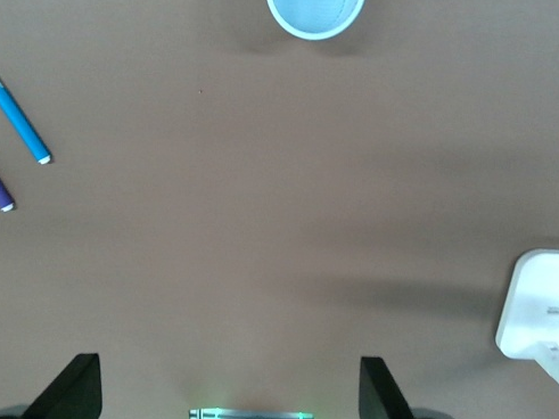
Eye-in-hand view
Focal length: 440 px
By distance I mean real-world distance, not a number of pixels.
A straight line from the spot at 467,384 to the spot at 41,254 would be 64.7 centimeters long.
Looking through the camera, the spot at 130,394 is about 67.4 centimeters away.
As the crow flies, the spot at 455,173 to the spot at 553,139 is 12.1 centimeters.
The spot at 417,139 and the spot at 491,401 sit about 43.8 centimeters from each other.
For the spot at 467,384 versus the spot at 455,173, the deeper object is the spot at 467,384.
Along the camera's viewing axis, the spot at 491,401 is 68.6 centimeters out.
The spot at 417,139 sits 53.7 centimeters from the camera.
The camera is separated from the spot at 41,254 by 58.6 centimeters.
